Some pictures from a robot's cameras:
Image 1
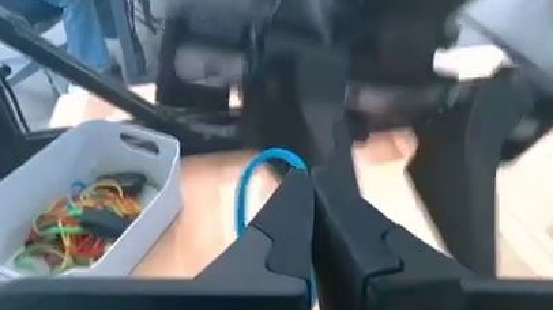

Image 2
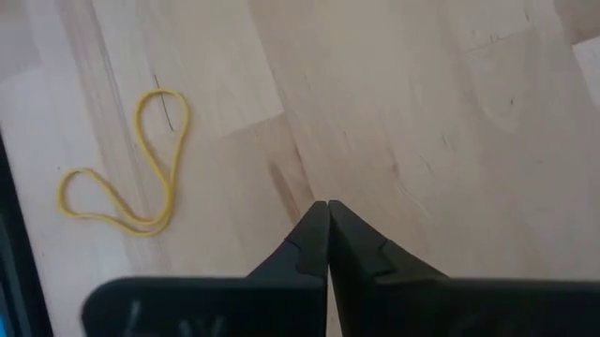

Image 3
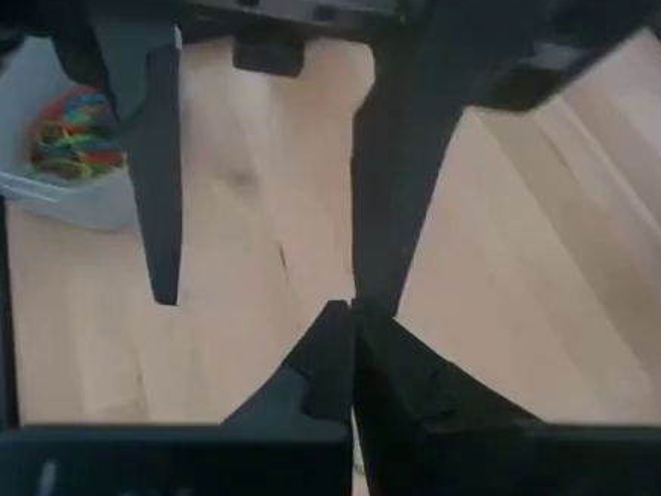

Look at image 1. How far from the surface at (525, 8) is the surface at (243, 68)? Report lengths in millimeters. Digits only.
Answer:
3570
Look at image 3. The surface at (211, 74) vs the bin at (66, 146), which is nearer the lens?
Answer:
bin at (66, 146)
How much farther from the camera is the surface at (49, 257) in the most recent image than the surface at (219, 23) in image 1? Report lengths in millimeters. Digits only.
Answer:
250
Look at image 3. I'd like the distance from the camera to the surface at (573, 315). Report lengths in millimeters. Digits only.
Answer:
424
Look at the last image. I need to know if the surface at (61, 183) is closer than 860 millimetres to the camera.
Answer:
yes
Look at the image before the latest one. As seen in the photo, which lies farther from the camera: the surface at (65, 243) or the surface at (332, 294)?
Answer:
surface at (65, 243)
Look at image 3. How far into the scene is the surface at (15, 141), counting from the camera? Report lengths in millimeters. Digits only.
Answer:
424
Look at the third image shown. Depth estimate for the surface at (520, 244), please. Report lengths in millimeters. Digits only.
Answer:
452
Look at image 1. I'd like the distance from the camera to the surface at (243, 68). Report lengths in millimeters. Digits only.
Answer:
174
